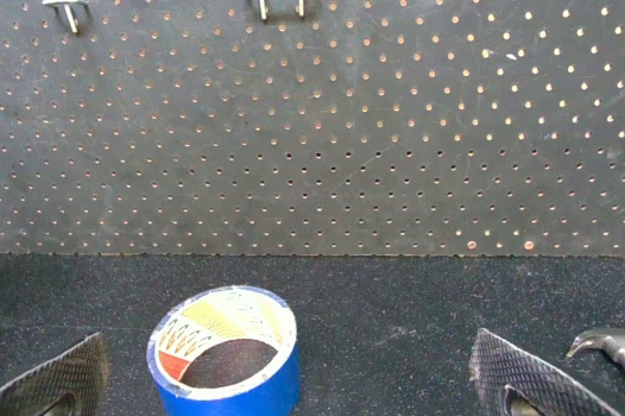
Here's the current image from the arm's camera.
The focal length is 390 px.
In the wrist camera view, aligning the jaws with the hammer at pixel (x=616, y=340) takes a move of 22.1 cm right and 12.6 cm down.
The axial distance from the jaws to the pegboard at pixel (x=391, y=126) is 24.4 cm.
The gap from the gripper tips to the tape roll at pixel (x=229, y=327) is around 20.7 cm.
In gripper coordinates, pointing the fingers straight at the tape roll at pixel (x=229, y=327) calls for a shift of 4.9 cm left and 13.9 cm down.
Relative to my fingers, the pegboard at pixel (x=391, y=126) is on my right.
